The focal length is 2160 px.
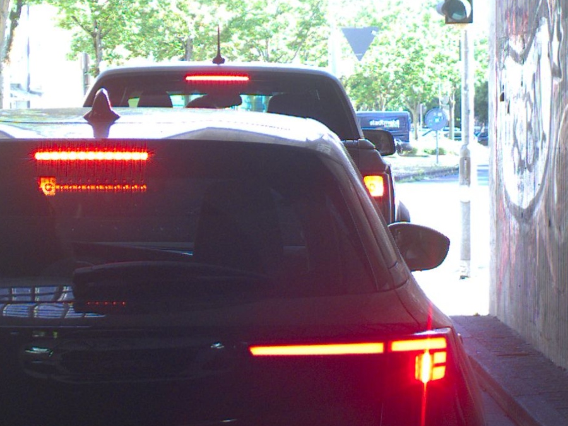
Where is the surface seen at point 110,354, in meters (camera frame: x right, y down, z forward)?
(-0.35, 0.28, 4.36)

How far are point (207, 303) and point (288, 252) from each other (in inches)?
10.8

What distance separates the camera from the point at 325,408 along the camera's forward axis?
436cm

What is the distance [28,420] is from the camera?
4249 mm

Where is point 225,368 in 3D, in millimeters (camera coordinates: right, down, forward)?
(-117, 309, 4345)

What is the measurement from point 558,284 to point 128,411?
9.16 metres

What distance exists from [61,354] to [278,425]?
0.45 meters

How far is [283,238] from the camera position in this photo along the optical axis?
4.71 metres

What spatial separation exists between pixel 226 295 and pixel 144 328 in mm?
182

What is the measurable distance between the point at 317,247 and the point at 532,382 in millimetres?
7510

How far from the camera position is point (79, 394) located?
4.28 metres

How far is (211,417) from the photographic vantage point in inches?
170

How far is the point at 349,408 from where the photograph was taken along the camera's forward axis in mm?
4454

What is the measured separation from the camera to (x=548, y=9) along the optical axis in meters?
13.7

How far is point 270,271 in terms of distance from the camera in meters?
4.55

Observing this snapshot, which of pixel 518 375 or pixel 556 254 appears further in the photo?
pixel 556 254

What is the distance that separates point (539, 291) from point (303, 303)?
979cm

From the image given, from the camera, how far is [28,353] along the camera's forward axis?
14.3 ft

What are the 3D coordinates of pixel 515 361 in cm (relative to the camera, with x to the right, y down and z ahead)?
(139, 89, 1302)
